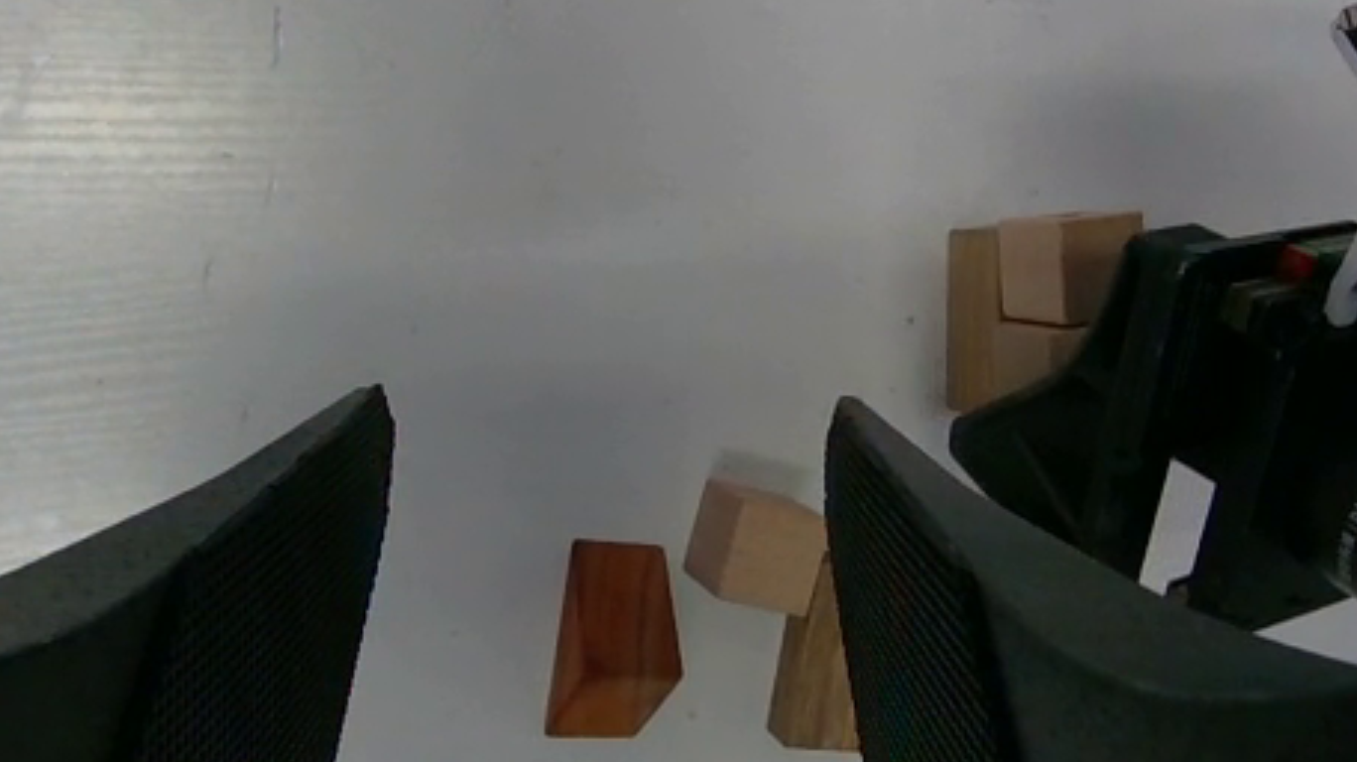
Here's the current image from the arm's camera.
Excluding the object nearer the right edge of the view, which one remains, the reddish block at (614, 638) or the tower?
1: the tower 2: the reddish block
2
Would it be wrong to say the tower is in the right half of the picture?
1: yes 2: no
2
